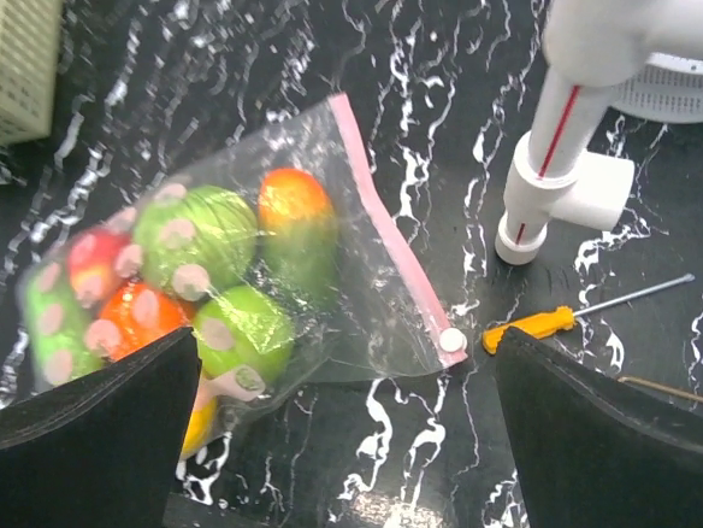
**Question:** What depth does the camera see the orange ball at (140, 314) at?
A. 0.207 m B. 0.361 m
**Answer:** B

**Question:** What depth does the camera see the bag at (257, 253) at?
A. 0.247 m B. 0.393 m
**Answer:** B

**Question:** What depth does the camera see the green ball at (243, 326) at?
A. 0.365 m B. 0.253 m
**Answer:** A

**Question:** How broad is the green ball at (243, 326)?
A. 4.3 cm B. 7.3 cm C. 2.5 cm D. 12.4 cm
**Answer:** B

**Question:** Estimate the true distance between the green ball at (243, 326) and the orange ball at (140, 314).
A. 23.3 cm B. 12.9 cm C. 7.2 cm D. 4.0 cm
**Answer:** C

